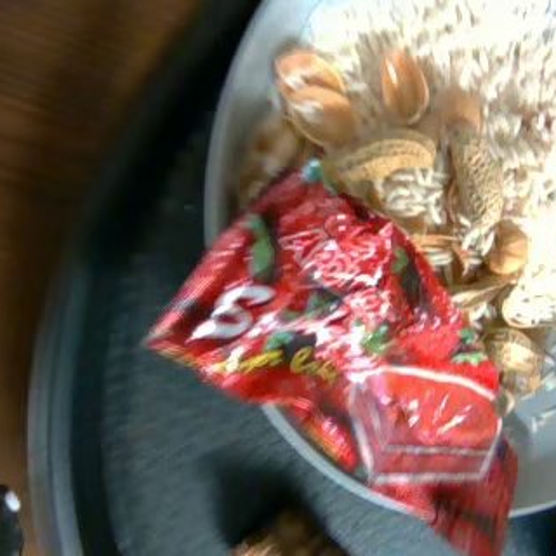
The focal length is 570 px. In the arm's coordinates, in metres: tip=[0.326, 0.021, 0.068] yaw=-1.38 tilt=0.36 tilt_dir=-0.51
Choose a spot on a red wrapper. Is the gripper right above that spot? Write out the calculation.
Red wrapper: at (313, 322)
Where the gripper would land: (231, 379)
Gap right in the image ~ 0.016 m
Gap up in the image ~ 0.023 m
Image right, in the arm's axes = (cos(yaw), sin(yaw)) = (cos(-1.38), sin(-1.38)) = (0.190, -0.982)
Image up, in the arm's axes = (-sin(yaw), cos(yaw)) = (0.982, 0.190)
Move = gap right * image right + gap up * image up = 0.016 * (0.190, -0.982) + 0.023 * (0.982, 0.190) = (0.026, -0.011) m
Target = tip + move = (0.326, 0.021) + (0.026, -0.011) = (0.352, 0.010) m
Distance to move = sqrt(0.026**2 + (-0.011)**2) = 0.028 m
Lined up (within 0.02 m)? 0.028 >= 0.02, so no
